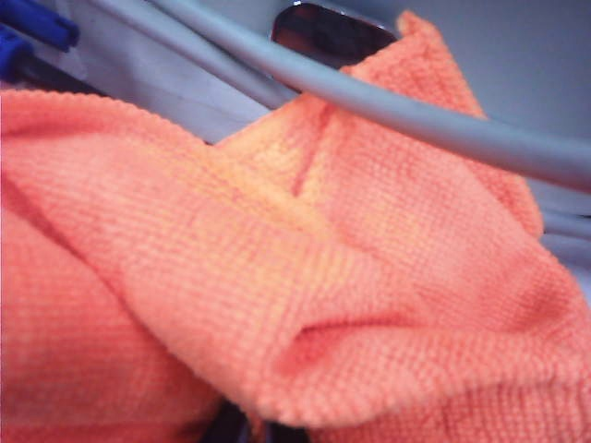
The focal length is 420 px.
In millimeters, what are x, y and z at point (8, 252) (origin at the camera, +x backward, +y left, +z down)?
(-71, 49, 5)

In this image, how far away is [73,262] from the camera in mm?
79

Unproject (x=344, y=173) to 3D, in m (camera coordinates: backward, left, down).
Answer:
(-0.105, -0.011, -0.012)

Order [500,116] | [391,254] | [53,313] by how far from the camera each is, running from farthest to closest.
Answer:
[500,116] → [391,254] → [53,313]

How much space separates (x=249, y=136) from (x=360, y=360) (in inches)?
2.33

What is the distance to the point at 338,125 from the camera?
106 millimetres

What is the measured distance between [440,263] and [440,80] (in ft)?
0.16

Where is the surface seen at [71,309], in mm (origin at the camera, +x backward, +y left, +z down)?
(-73, 40, 15)

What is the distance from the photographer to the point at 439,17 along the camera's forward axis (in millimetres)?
135

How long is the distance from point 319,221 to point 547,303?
6.1 cm

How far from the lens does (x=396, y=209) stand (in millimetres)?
104

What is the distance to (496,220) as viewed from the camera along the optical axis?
0.11 m

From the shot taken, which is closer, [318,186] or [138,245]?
[138,245]

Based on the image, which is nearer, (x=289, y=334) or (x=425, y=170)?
(x=289, y=334)

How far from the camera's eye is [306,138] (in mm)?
107

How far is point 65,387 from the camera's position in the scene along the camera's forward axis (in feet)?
0.24

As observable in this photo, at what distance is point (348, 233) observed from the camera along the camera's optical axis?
3.98 inches

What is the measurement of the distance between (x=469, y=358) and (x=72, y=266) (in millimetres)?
78

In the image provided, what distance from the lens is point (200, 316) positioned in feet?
0.24

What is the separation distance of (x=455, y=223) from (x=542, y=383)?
0.04 m

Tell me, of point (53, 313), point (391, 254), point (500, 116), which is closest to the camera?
point (53, 313)

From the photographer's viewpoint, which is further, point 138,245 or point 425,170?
point 425,170
